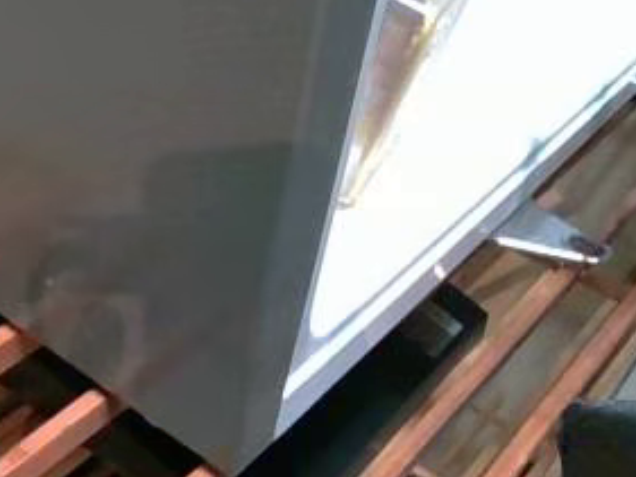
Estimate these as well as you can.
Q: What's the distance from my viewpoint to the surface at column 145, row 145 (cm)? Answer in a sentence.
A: Relative to the camera, the surface at column 145, row 145 sits at a depth of 24 cm.
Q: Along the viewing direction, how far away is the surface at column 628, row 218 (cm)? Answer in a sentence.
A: The surface at column 628, row 218 sits 47 cm from the camera.
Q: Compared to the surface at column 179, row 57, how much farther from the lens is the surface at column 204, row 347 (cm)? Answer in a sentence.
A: Behind the surface at column 179, row 57, at a greater camera distance, sits the surface at column 204, row 347, by 5 cm.
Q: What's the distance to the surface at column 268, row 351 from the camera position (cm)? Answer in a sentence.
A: The picture puts the surface at column 268, row 351 at a depth of 26 cm.
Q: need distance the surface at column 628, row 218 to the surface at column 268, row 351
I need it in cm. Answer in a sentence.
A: The segment joining the surface at column 628, row 218 and the surface at column 268, row 351 has a length of 26 cm.
